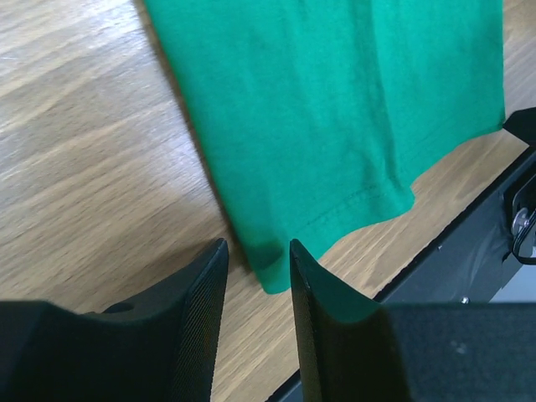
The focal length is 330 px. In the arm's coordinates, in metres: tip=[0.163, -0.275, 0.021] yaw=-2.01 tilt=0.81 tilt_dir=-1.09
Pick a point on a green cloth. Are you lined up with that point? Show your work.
Green cloth: at (322, 104)
Spot straight below the gripper: (249, 242)
Error right in the image ≈ 0.041 m
Error up in the image ≈ 0.063 m
Image right, in the arm's axes = (cos(yaw), sin(yaw)) = (cos(-2.01), sin(-2.01)) = (-0.425, -0.905)
Image up, in the arm's axes = (-sin(yaw), cos(yaw)) = (0.905, -0.425)
Move = error right × image right + error up × image up = 0.041 × (-0.425, -0.905) + 0.063 × (0.905, -0.425) = (0.040, -0.064) m
Target = tip + move = (0.163, -0.275) + (0.040, -0.064) = (0.203, -0.339) m
Distance to move = √(0.040² + (-0.064)²) = 0.075 m
Lined up (within 0.02 m)? 0.075 ≥ 0.02, so no
